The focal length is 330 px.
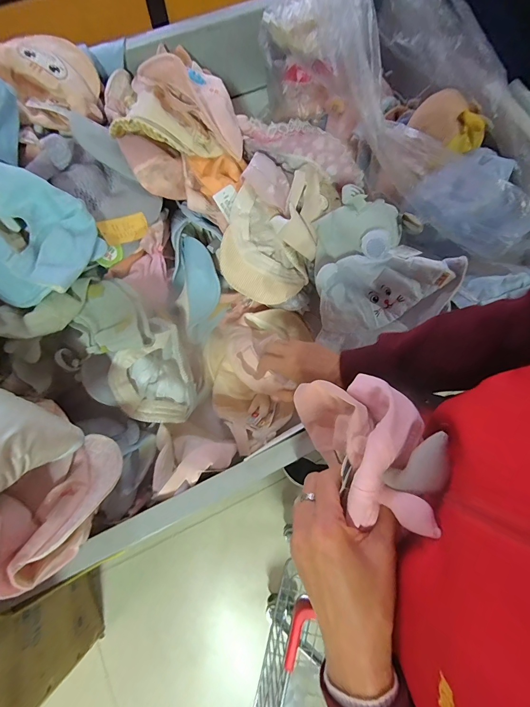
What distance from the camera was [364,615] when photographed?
8.45 inches

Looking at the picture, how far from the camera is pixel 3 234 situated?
42.1cm

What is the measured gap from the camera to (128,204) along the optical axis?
50.6 cm

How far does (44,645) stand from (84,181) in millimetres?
1078

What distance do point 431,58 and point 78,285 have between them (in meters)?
0.751

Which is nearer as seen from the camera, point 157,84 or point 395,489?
point 395,489

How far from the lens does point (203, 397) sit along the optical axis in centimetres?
59.0

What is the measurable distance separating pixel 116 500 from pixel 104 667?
1.089 meters

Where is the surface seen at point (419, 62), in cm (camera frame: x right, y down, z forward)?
(29.4, -55.5, 63.4)

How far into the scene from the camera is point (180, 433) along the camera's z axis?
1.861ft

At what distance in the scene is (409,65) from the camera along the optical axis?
2.118 ft

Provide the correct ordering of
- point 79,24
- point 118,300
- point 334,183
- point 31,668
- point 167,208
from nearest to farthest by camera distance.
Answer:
point 118,300 → point 167,208 → point 334,183 → point 31,668 → point 79,24

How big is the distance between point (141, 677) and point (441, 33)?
1.888 m

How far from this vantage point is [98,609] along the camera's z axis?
109.1cm

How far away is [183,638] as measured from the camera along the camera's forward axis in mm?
1149

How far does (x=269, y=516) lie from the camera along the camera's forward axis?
1.152 metres

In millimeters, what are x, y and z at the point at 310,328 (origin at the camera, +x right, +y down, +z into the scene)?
(84, -46, 612)

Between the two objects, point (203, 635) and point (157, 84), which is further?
point (203, 635)

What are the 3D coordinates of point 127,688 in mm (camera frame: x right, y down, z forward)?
(-455, 1110, 1103)

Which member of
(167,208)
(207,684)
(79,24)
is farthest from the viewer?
(79,24)

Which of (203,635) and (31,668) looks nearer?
(31,668)

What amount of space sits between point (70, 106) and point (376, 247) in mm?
537

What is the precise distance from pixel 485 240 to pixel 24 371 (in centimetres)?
72.6
